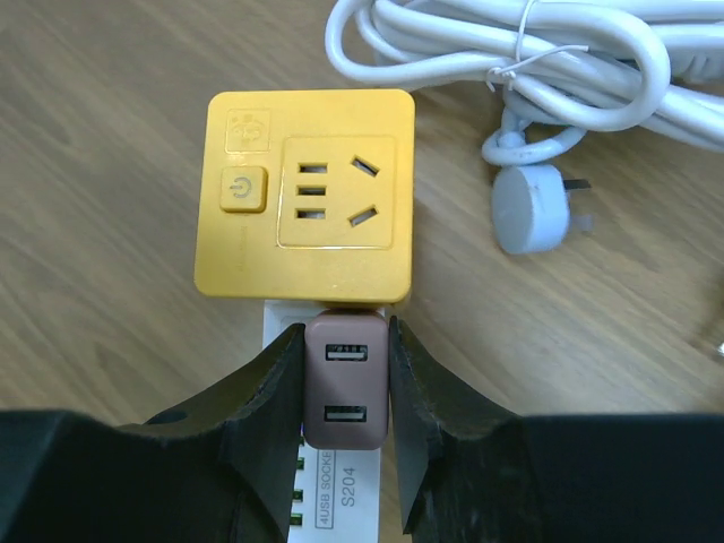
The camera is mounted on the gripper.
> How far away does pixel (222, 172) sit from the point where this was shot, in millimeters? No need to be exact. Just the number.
122
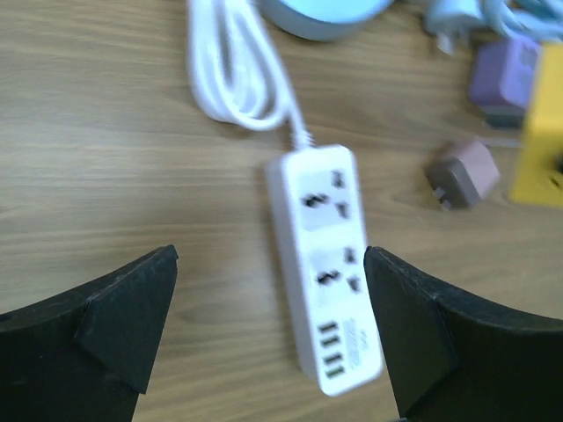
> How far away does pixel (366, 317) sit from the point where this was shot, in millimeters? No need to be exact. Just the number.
228
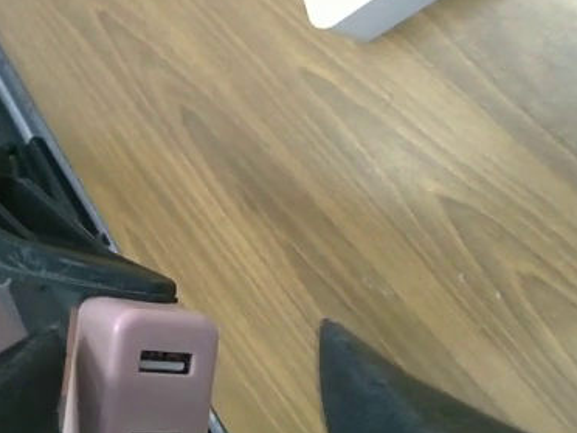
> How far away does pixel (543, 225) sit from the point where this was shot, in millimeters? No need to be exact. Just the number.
242
